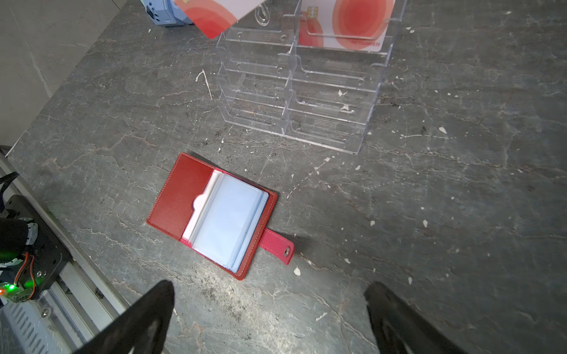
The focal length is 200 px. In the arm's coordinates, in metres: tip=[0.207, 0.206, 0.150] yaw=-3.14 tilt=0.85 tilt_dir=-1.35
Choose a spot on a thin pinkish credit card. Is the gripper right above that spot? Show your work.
Thin pinkish credit card: pixel (213, 15)
Going straight down, the gripper lands at: (299, 269)
Offset right in the picture ~ -0.026 m
Offset up in the picture ~ 0.141 m
Picture right, in the arm's axes = (cos(yaw), sin(yaw)) = (cos(-3.14), sin(-3.14)) = (-1.000, -0.002)
Picture up, in the arm's axes = (-sin(yaw), cos(yaw)) = (0.002, -1.000)
Move = offset right * picture right + offset up * picture up = -0.026 * (-1.000, -0.002) + 0.141 * (0.002, -1.000) = (0.026, -0.141) m
Goal = tip + move = (0.207, 0.206) + (0.026, -0.141) = (0.233, 0.065) m
Length of the move = sqrt(0.026**2 + (-0.141)**2) = 0.143 m
Lined up (within 0.02 m)? 0.143 >= 0.02, so no
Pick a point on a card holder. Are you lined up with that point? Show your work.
Card holder: pixel (199, 213)
Going straight down, the gripper lands at: (299, 269)
Offset right in the picture ~ -0.127 m
Offset up in the picture ~ 0.064 m
Picture right, in the arm's axes = (cos(yaw), sin(yaw)) = (cos(-3.14), sin(-3.14)) = (-1.000, -0.002)
Picture up, in the arm's axes = (-sin(yaw), cos(yaw)) = (0.002, -1.000)
Move = offset right * picture right + offset up * picture up = -0.127 * (-1.000, -0.002) + 0.064 * (0.002, -1.000) = (0.127, -0.064) m
Goal = tip + move = (0.207, 0.206) + (0.127, -0.064) = (0.334, 0.142) m
Length of the move = sqrt(0.127**2 + (-0.064)**2) = 0.142 m
Lined up (within 0.02 m)? 0.142 >= 0.02, so no
